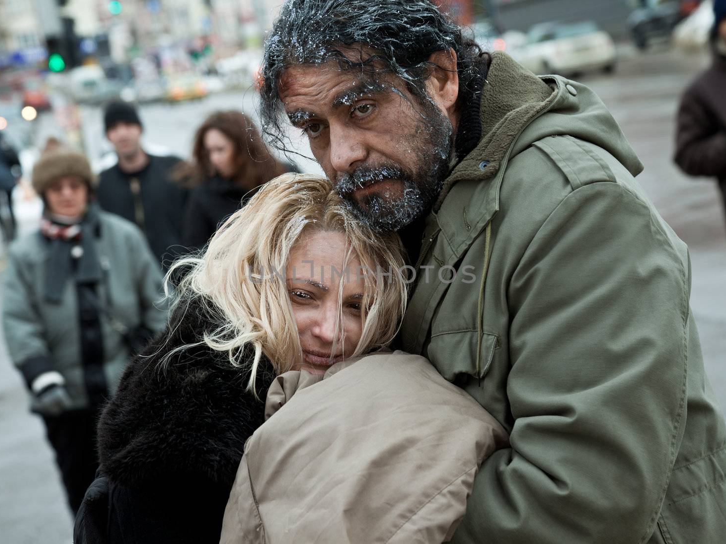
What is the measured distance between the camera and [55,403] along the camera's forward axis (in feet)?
13.0

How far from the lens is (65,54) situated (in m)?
11.3

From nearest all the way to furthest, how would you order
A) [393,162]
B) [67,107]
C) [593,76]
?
[393,162] → [67,107] → [593,76]

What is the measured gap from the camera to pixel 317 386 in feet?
5.40

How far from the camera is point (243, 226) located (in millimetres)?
2204

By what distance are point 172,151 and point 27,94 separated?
22534 mm

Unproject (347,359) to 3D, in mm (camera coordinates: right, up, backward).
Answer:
(-36, -206, -1901)

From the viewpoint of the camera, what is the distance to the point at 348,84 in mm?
1784

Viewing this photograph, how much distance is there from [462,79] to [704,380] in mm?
883

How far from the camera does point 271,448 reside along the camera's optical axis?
1550 millimetres

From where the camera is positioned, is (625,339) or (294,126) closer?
(625,339)

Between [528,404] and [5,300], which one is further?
[5,300]

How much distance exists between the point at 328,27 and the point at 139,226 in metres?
4.35

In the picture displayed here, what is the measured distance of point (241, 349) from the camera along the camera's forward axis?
1864 millimetres

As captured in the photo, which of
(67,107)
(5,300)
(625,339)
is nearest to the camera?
(625,339)

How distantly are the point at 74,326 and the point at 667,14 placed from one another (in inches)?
1123

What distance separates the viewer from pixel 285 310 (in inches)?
78.5

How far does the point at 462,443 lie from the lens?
148cm

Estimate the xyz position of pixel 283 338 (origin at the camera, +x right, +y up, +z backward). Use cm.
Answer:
(-19, -16, -196)

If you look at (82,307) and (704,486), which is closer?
(704,486)

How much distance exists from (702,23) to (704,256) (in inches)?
743

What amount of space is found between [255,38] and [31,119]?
5783cm

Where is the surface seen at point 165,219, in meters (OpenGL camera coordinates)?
(-1.40, 0.38, -5.76)
